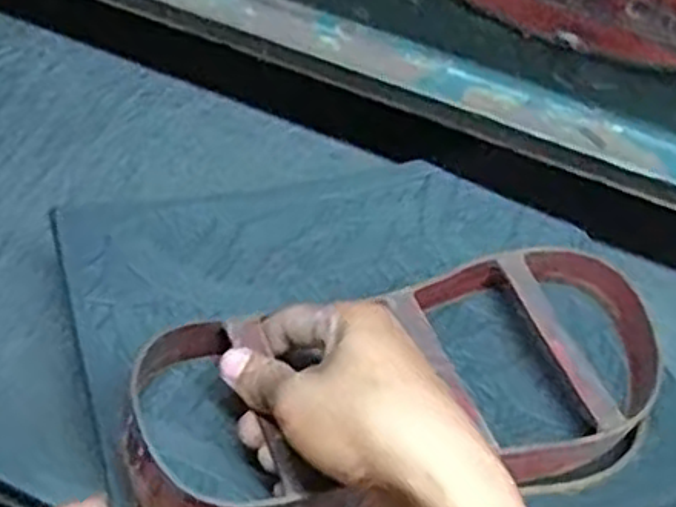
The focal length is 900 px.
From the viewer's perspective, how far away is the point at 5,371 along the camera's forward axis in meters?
0.56

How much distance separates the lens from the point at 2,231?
605 mm

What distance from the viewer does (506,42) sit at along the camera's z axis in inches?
19.98

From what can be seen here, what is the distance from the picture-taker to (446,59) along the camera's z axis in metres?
0.54

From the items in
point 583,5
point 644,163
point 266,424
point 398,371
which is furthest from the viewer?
point 644,163

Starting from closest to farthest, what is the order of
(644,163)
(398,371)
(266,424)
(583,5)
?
1. (398,371)
2. (266,424)
3. (583,5)
4. (644,163)

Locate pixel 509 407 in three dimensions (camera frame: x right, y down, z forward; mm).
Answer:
(93, 84, 492)

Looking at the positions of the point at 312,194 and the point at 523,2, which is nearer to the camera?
the point at 523,2

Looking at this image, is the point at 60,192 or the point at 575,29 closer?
the point at 575,29

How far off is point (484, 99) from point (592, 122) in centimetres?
6.3

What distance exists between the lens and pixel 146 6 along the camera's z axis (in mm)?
573

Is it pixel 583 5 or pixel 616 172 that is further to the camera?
pixel 616 172

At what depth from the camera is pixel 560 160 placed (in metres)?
0.53

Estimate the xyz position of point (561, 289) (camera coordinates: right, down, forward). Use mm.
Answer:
(136, 22, 548)

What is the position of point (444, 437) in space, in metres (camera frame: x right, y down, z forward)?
(0.038, 0.066, 0.323)

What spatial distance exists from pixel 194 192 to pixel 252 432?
20.4cm

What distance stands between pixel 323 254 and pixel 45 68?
271mm

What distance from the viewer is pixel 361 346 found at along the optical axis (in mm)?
356

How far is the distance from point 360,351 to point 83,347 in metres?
0.20

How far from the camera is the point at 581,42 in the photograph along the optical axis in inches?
18.83

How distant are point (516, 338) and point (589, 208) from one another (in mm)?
126

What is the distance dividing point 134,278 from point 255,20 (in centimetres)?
18.0

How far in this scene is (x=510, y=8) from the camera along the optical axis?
483 millimetres
